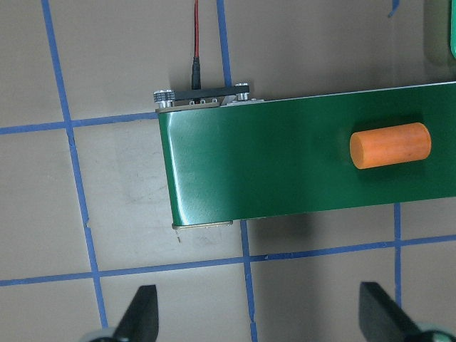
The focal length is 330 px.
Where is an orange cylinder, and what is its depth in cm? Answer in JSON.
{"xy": [404, 142], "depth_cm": 38.7}
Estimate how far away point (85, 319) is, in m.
0.536
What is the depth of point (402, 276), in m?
0.531
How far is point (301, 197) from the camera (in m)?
0.430
